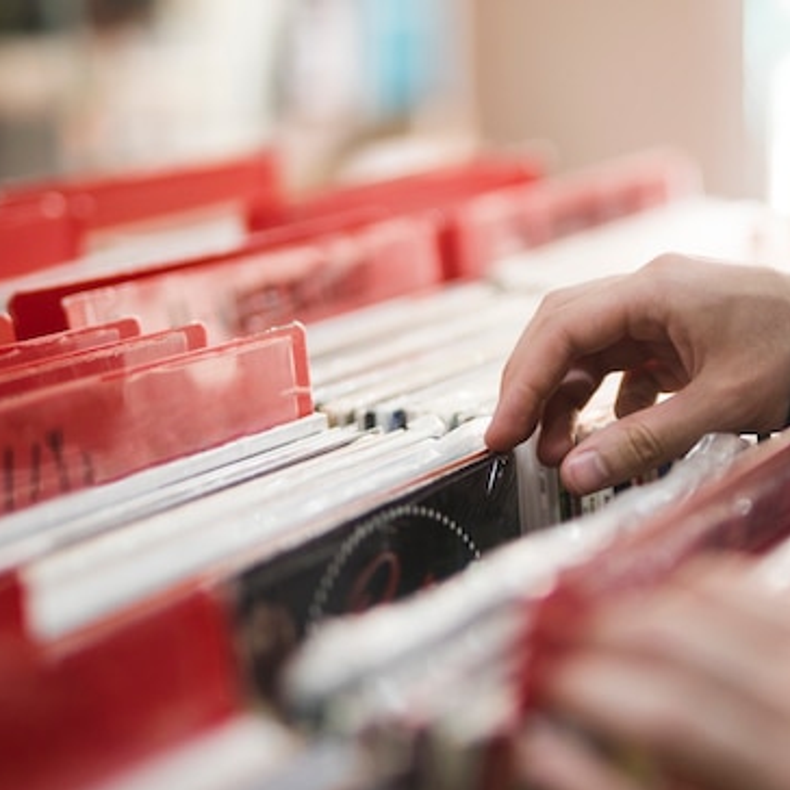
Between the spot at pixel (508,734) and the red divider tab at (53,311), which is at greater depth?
the red divider tab at (53,311)
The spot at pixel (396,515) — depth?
1.26 m
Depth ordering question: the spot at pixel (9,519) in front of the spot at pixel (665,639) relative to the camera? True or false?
false
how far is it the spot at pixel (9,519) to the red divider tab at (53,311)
0.30 m
